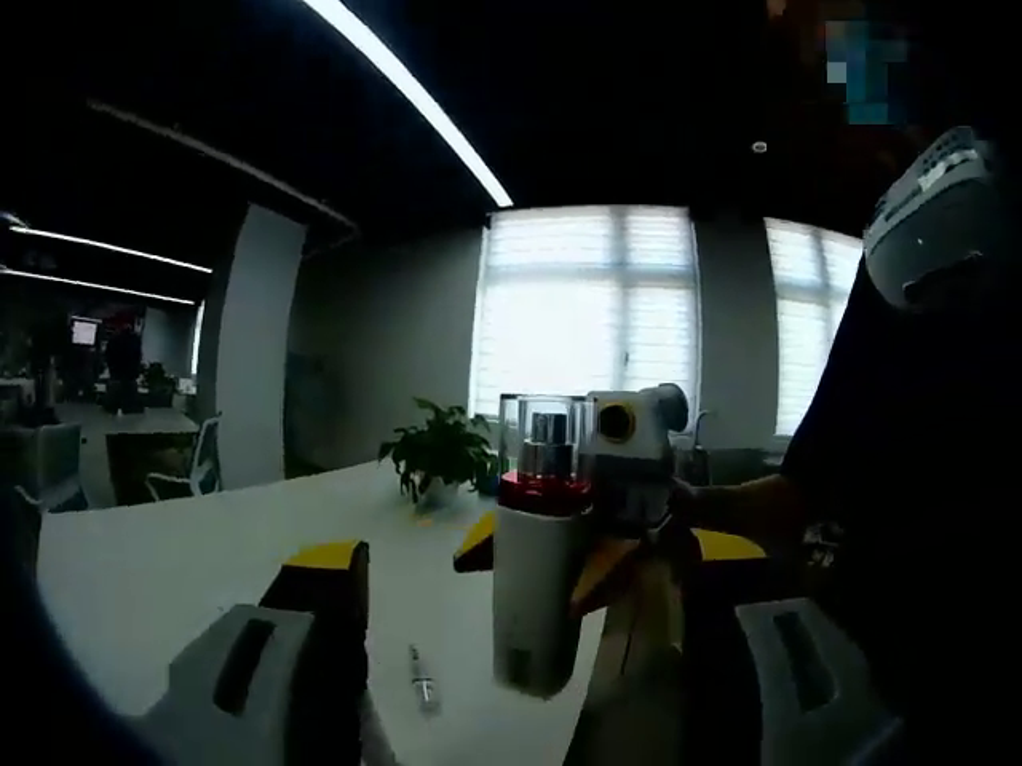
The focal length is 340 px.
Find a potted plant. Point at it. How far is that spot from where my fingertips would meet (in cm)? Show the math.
Where the fingertips would meet: pixel (510, 513), depth ≈ 12.4 cm
Potted plant: pixel (438, 455), depth ≈ 103.3 cm
Forward = object depth − fingertip depth = 103.3 − 12.4 = 90.9 cm
Right of the fingertips ≈ -24.8 cm
Down from the fingertips ≈ 17.9 cm
Total distance = √(forward² + right² + down²) = √(90.9² + (-24.8)² + 17.9²) = 95.9 cm
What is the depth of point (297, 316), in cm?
342.1
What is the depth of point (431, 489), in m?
1.056
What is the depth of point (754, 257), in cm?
203.4
